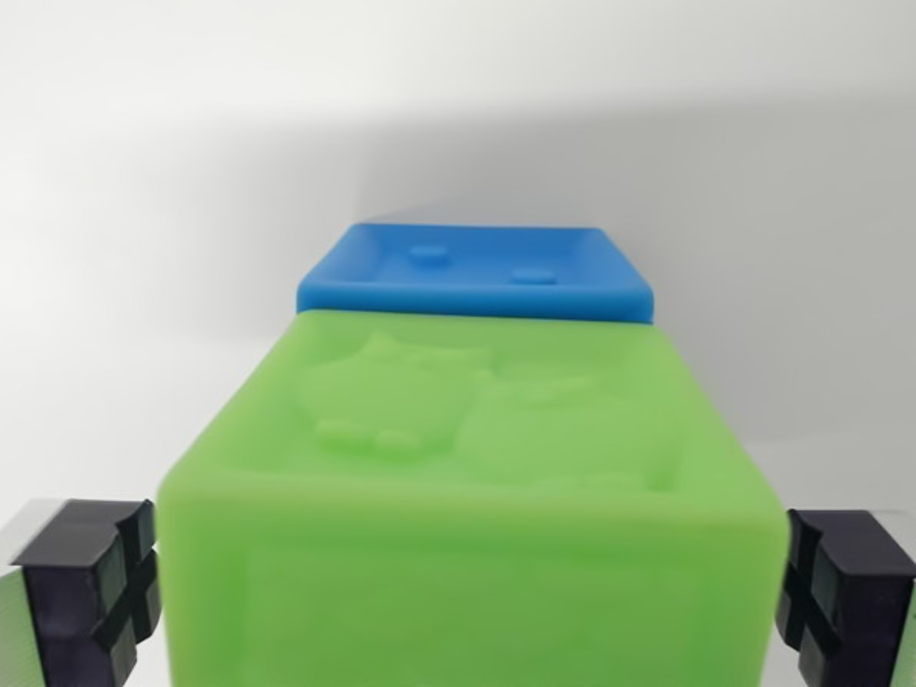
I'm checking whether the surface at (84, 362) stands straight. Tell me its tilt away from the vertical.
90°
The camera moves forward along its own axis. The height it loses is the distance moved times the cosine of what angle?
19°
